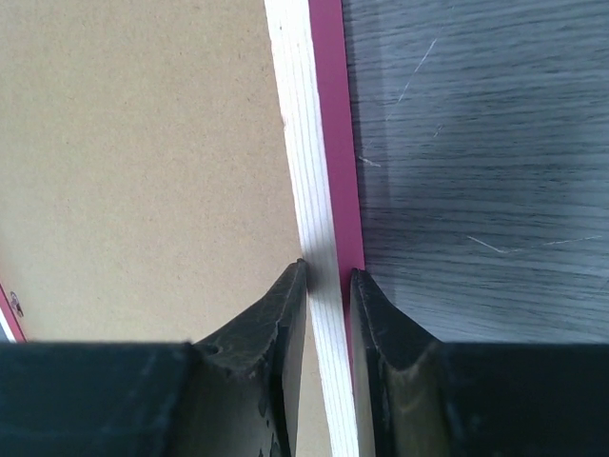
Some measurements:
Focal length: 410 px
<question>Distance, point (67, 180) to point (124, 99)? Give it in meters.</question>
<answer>around 0.079 m</answer>
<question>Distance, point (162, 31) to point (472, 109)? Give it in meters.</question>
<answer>around 0.119 m</answer>
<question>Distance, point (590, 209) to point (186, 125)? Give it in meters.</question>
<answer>around 0.145 m</answer>
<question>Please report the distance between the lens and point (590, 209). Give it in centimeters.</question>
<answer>around 10.6 cm</answer>
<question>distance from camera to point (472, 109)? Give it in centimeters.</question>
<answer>around 11.4 cm</answer>
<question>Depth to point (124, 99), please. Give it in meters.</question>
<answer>around 0.185 m</answer>
